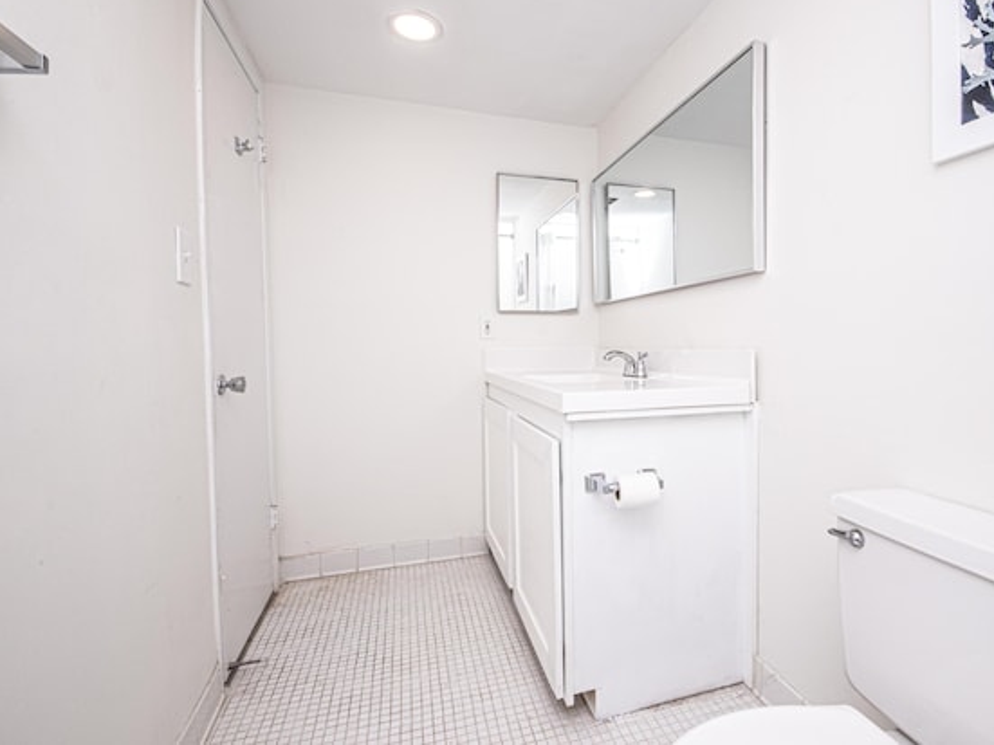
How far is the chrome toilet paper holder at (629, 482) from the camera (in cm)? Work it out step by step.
Edges: (585, 488), (664, 483)
Real span ≈ 20.3 cm
Span in pixels = sqrt((664 - 585)^2 + (488 - 483)^2) = 79 px
Focal length ≈ 480 px
Distance = focal length * real span / span in pixels = 480 * 20.3 / 79 = 123.3 cm
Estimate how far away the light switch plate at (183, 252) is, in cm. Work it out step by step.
Edges: (182, 227), (184, 286)
Real span ≈ 14.8 cm
Span in pixels = sqrt((184 - 182)^2 + (286 - 227)^2) = 59 px
Distance = focal length * real span / span in pixels = 480 * 14.8 / 59 = 120.4 cm
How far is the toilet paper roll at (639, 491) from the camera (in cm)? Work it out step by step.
Edges: (616, 488), (663, 488)
Real span ≈ 11.8 cm
Span in pixels = 663 - 616 = 47 px
Distance = focal length * real span / span in pixels = 480 * 11.8 / 47 = 120.5 cm
